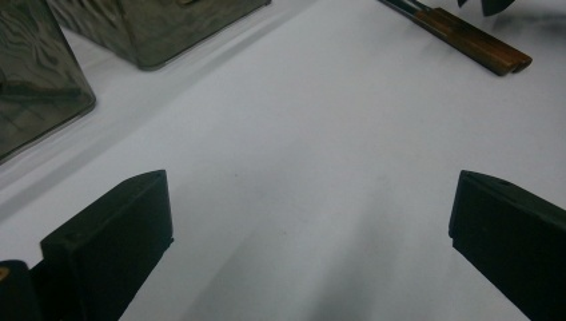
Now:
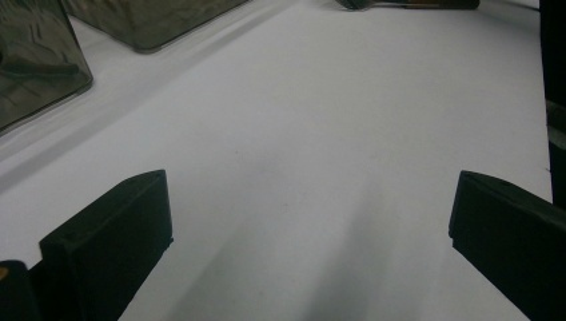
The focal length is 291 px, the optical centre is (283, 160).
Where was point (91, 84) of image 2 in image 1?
[94, 105]
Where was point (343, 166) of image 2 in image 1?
[351, 185]
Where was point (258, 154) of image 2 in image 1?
[261, 174]
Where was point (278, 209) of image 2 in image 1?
[281, 234]
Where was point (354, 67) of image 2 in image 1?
[364, 76]
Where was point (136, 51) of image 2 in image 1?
[140, 68]
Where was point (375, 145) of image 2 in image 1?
[386, 161]
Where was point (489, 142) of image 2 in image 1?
[511, 154]
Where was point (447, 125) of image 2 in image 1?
[465, 136]
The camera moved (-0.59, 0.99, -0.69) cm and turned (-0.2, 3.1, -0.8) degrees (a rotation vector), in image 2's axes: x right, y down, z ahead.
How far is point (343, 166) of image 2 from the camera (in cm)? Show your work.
Same point in image 1: (351, 185)
Lens distortion: small
Without the rotation = (351, 185) rotated by (0.2, -3.1, 0.8) degrees = (334, 185)
Parallax in y = 185 − 166 = 19 px
Pixels from centre = 185 − 160 = 25 px
Depth = (focal length × move down − pixels from centre × move ahead) / parallax = (291 × 0.99 − 25 × (-0.69)) / 19 = (288.09 − (-17.25)) / 19 = 305.34 / 19 = 16.1 cm
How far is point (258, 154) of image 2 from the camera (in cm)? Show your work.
Same point in image 1: (261, 174)
Lens distortion: small
Without the rotation = (261, 174) rotated by (0.2, -3.1, 0.8) degrees = (245, 173)
Parallax in y = 173 − 154 = 19 px
Pixels from centre = 173 − 160 = 13 px
Depth = (focal length × move down − pixels from centre × move ahead) / parallax = (291 × 0.99 − 13 × (-0.69)) / 19 = (288.09 − (-8.97)) / 19 = 297.06 / 19 = 15.6 cm
